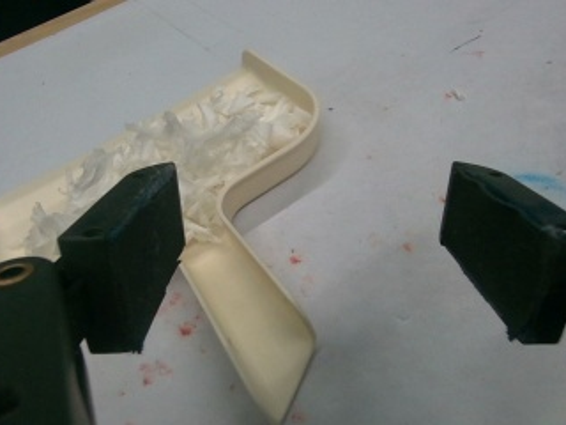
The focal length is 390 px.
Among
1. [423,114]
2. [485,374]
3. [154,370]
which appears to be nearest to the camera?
[485,374]

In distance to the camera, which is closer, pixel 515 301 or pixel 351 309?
pixel 515 301

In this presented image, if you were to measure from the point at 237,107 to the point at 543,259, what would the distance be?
0.170 m

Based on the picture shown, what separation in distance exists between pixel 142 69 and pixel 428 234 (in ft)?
0.763

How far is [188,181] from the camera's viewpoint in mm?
164

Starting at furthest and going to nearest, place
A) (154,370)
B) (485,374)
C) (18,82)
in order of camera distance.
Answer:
(18,82), (154,370), (485,374)

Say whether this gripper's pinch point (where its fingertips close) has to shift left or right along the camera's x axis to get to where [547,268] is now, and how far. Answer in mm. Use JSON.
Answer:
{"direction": "right", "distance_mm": 43}

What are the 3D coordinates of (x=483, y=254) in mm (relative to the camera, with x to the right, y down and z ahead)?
(48, 10, 90)

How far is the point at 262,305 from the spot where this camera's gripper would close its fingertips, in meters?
0.061

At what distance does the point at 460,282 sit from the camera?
0.461 feet

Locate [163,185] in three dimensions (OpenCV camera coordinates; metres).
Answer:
(-0.030, -0.007, 0.098)

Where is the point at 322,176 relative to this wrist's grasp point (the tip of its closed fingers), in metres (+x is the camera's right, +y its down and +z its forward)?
(0.011, -0.013, 0.078)

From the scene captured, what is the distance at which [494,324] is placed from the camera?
129 millimetres

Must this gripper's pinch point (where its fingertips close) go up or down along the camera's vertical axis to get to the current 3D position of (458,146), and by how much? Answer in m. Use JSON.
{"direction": "up", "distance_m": 0.027}

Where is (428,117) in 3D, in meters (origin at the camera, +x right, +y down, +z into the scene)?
(0.075, -0.049, 0.196)

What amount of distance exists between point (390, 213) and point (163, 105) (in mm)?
163

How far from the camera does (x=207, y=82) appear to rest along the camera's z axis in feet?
0.836

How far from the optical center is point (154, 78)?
268 millimetres

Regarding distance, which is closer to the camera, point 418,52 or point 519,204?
point 519,204

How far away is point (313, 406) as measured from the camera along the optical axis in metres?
0.124

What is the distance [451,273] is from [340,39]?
18.1 centimetres

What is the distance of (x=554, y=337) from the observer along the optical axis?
77mm

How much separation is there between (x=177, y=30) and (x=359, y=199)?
0.742 ft

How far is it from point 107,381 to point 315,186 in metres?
0.116

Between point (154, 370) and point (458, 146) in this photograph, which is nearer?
point (154, 370)

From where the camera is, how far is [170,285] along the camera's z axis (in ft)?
0.533

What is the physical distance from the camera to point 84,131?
0.803 ft
